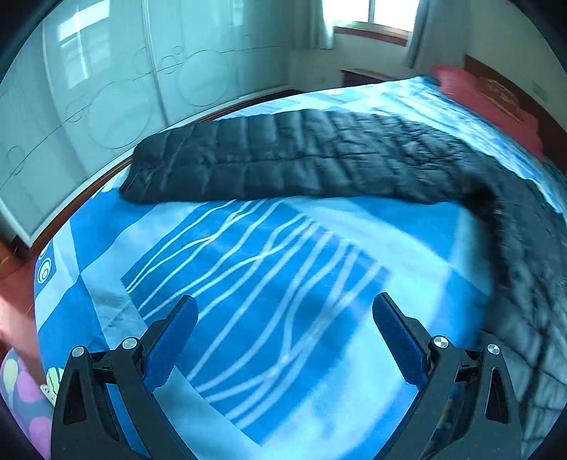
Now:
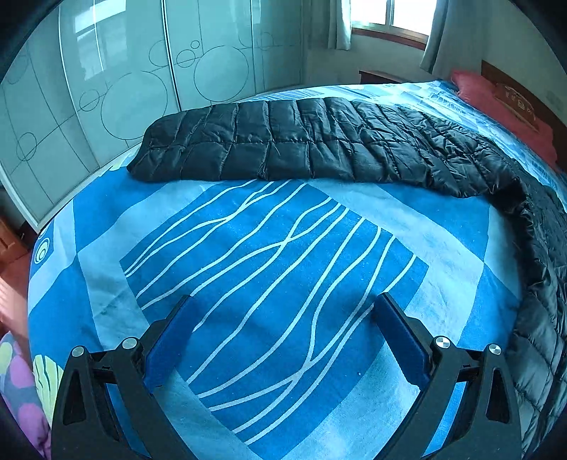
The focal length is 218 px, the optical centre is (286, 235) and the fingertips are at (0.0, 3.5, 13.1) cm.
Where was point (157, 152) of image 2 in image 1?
[146, 173]
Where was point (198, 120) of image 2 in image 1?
[181, 140]
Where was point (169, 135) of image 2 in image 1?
[156, 157]
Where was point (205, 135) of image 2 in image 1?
[189, 156]
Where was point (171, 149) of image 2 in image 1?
[158, 171]
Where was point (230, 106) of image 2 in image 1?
[211, 124]
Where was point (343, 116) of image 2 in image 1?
[317, 130]
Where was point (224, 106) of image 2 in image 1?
[206, 125]
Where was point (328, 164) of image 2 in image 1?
[300, 182]
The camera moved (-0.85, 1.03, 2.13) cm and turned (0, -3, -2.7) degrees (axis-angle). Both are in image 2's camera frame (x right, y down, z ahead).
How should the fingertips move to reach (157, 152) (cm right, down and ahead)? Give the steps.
Same point in image 1: (146, 173)
Lens distortion: too large to triangulate
Depth by eye ≈ 18.3 cm
Right of the camera ≈ -13.2 cm
Down from the camera ≈ -8.6 cm
Offset = (right, down, depth) − fingertips = (-13.2, -8.6, 18.3) − (0.0, 3.5, 13.1) = (-13.2, -12.1, 5.2) cm
Would the fingertips close on that exact spot? no
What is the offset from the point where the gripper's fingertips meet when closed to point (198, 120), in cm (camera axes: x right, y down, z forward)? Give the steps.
Same point in image 1: (181, 140)
Lens distortion: too large to triangulate
Depth by eye ≈ 21.4 cm
Right of the camera ≈ -10.3 cm
Down from the camera ≈ -13.6 cm
Offset = (right, down, depth) − fingertips = (-10.3, -13.6, 21.4) − (0.0, 3.5, 13.1) = (-10.3, -17.1, 8.3) cm
Would the fingertips close on that exact spot? no
